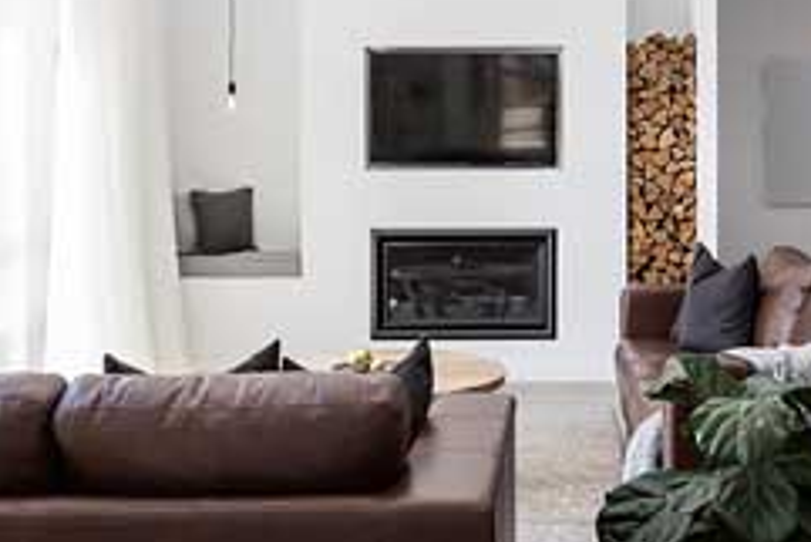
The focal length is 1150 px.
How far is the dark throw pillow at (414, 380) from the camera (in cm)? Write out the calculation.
Edges: (412, 344), (421, 433)
True size ≈ 19.3 cm
Size in pixels = sqrt((421 - 412)^2 + (433 - 344)^2) = 89 px
Depth = focal length * true size / size in pixels = 1150 * 19.3 / 89 = 249.4 cm
